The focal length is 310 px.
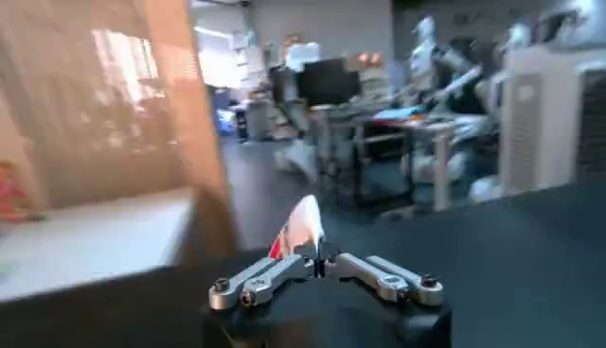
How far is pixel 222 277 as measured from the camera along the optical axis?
1.918 ft

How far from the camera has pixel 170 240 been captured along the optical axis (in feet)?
2.555

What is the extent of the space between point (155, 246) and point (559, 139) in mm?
1563

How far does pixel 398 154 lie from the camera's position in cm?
447.7

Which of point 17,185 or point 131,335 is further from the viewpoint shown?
point 17,185

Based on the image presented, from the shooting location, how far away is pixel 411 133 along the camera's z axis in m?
2.633

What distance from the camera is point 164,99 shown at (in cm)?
124.4

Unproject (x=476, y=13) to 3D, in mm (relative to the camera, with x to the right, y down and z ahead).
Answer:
(3974, -3633, 7001)

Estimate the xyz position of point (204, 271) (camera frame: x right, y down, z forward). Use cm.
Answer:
(-19.0, 19.1, 61.1)

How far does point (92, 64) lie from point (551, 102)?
6.067ft

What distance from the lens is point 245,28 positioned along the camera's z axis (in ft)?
23.391

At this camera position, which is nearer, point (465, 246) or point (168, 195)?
point (465, 246)

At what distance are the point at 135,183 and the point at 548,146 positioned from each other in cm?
178.9

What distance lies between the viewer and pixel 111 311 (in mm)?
532

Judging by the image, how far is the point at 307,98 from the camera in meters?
2.490

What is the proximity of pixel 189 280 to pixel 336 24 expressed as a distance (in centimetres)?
769.3

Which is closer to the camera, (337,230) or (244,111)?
(337,230)

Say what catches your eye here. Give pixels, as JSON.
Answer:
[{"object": "white T-shirt", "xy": [303, 226]}]
